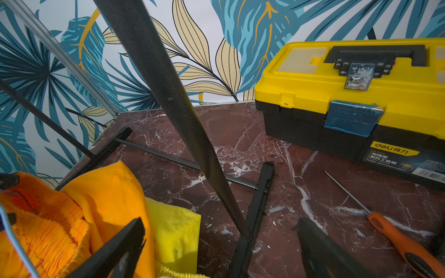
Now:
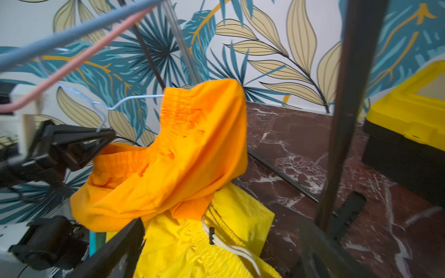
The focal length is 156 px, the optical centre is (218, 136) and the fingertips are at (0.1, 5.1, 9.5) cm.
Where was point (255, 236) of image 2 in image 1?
[183, 250]
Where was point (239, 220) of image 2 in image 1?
[161, 242]
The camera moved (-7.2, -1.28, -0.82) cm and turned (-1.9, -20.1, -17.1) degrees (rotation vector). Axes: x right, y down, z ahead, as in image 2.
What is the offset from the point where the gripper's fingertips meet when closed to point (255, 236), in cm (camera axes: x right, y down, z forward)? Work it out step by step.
Match in image 1: (183, 250)
Lens distortion: small
Without the rotation = (183, 250) rotated by (1.9, 20.1, 17.1) degrees = (209, 231)
Shift in x = 209 - 255 = -46 px
Pixels from centre = 209 - 218 = -9 px
Depth = (focal length * move right - pixels from centre * move ahead) / shift = (156 * (-7.2) - (-9) * (-0.82)) / (-46) = (-1123.2 - 7.38) / (-46) = -1130.58 / (-46) = 24.6 cm
Right of the camera: about 5.8 cm
Down from the camera: about 14.6 cm
Offset = (right, down, depth) - fingertips = (5.8, 14.6, 24.6) - (0.1, 5.1, 9.5) = (5.7, 9.5, 15.1) cm
Between the fingers? no
